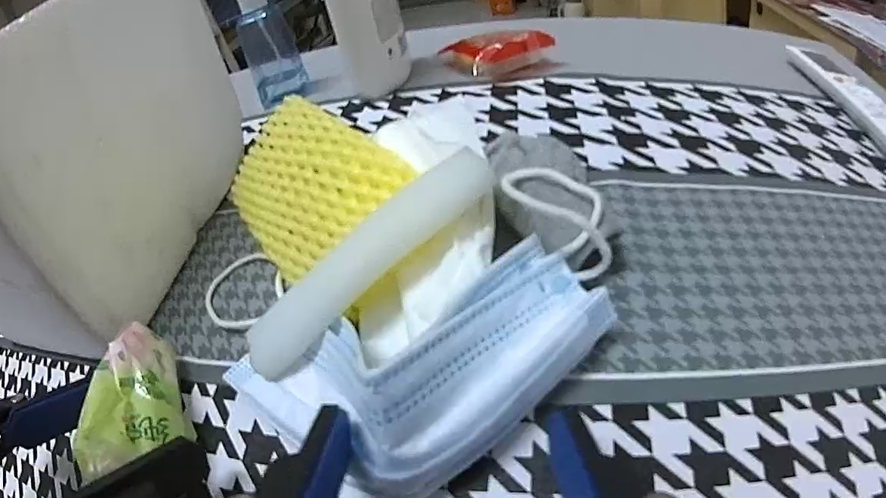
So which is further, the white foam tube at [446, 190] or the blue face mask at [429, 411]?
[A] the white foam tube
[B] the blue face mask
[A]
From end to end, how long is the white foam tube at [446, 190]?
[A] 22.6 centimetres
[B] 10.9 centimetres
[B]
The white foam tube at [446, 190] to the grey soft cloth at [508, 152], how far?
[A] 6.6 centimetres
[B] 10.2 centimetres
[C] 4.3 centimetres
[C]
